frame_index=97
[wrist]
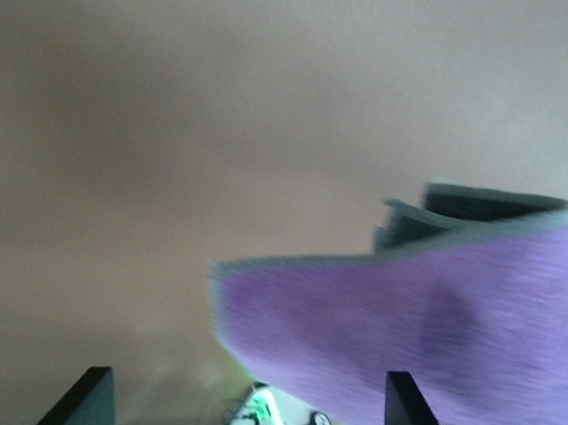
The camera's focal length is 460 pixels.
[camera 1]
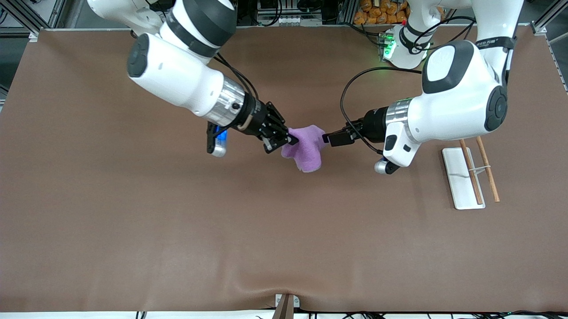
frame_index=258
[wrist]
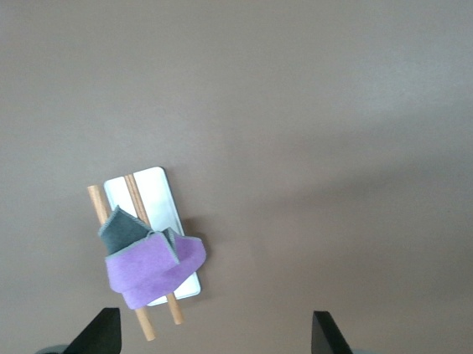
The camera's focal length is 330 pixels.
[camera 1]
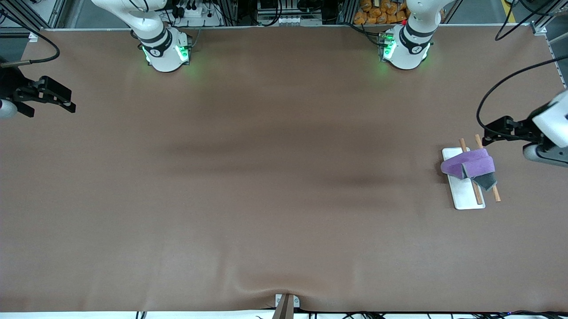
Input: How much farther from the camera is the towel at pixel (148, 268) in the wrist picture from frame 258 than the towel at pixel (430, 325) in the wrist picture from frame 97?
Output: 269 millimeters
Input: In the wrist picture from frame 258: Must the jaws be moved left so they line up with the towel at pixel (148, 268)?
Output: yes
